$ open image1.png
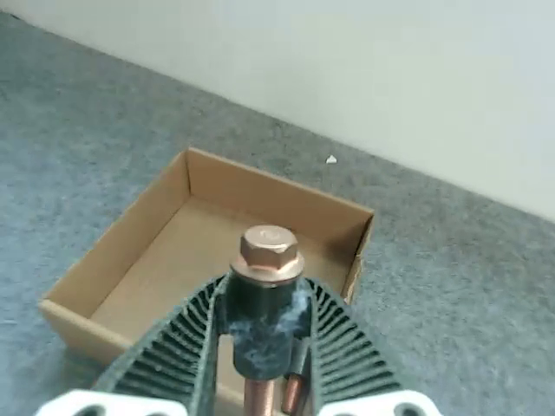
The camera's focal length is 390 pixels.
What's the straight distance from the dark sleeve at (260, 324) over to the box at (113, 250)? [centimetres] 17.7 cm
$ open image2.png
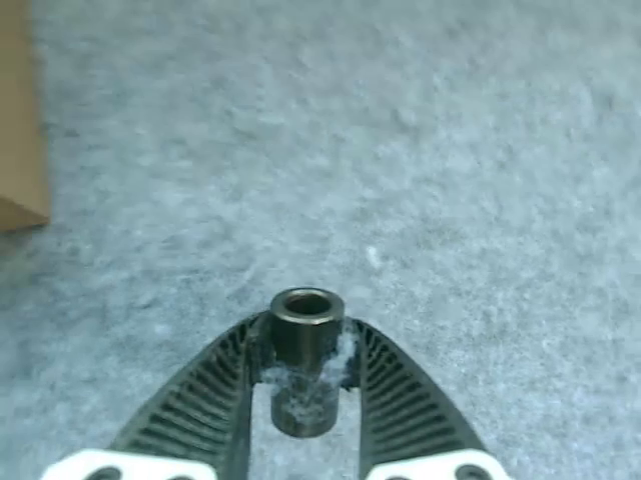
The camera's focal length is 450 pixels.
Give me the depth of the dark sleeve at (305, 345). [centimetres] 10.4 cm
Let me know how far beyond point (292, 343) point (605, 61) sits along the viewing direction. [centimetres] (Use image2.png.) 10.0 cm
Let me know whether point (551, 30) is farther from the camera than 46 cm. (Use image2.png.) nope
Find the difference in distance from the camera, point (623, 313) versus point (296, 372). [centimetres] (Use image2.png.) 7.3 cm
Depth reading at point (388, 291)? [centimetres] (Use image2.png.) 18.7 cm
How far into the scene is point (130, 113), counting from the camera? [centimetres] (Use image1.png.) 40.3 cm
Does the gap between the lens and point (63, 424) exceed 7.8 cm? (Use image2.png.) yep
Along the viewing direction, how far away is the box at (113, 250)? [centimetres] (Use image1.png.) 24.9 cm
